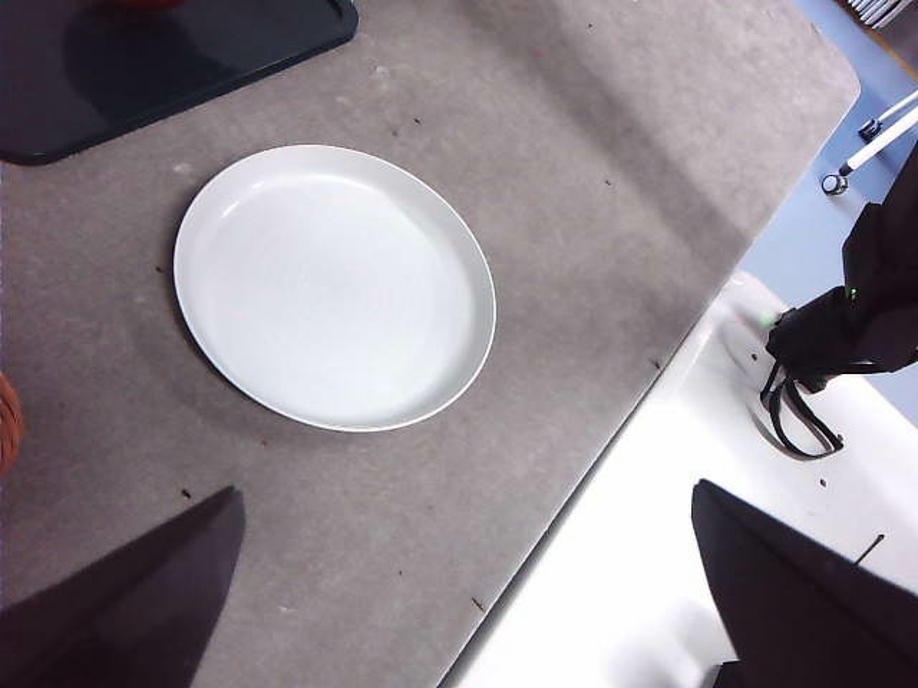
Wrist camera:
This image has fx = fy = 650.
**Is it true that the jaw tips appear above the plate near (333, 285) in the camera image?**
no

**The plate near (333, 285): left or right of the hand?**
left

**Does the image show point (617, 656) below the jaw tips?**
yes

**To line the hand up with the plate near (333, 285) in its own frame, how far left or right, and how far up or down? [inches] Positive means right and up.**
-3.3, -1.3

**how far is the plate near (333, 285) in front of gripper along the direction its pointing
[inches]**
10.7

